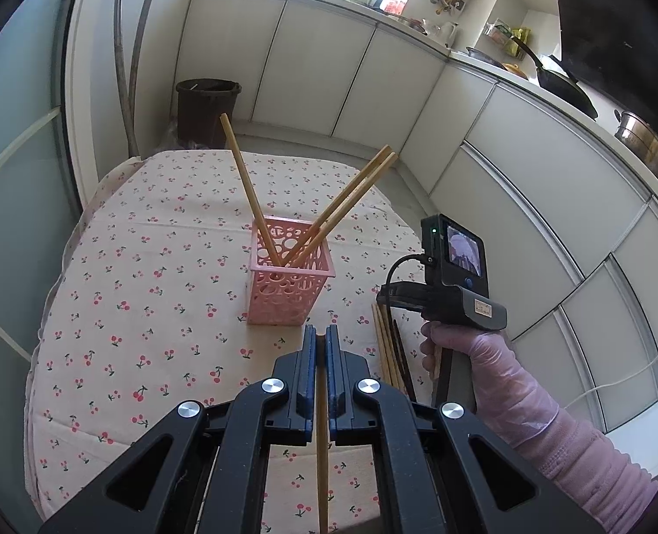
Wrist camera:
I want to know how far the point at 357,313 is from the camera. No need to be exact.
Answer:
35 cm
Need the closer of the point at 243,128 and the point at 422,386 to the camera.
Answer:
the point at 422,386
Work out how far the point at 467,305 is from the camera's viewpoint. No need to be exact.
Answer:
19 cm
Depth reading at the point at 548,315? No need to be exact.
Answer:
57 cm
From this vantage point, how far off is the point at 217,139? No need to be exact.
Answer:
89 cm
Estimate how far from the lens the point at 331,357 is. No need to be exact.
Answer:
10 cm
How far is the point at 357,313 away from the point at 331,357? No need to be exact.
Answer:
26 cm
